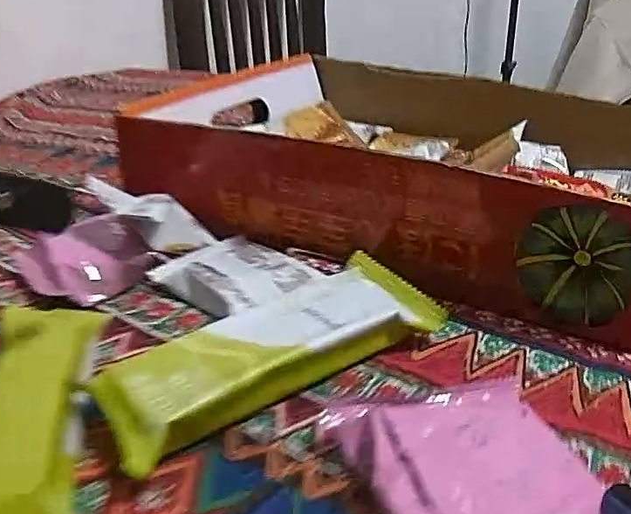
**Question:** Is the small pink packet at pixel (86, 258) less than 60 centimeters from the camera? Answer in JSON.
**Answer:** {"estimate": true}

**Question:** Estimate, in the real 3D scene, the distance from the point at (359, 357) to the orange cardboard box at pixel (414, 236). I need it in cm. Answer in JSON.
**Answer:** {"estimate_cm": 7}

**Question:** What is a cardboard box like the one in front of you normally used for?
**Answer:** Holding and carrying things

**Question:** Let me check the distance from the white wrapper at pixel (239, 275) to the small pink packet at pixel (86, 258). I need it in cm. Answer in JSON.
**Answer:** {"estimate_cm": 8}

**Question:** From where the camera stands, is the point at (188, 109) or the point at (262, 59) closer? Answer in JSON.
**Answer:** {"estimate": "point at (188, 109)"}

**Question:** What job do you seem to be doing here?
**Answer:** I seem to be moving wrapped packets into or out of a box.

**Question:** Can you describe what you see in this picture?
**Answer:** A red cardboard box holding wrapped packets sits on a colorful patterned cloth, with pink, white and green packets lying in front of it.

